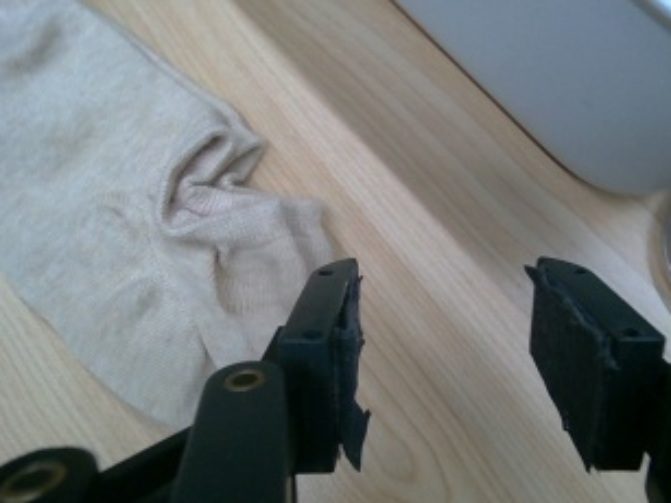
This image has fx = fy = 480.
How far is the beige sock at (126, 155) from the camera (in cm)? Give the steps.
Real span ≈ 8.8 cm
Edges: (6, 271), (197, 88)
Apparent span = √((197 - 6)² + (271 - 88)²) = 265 px
Depth = focal length · real span / apparent span = 480 · 8.8 / 265 = 15.9 cm
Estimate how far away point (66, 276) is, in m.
0.156
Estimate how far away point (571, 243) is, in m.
0.160
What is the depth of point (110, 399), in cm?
14.8
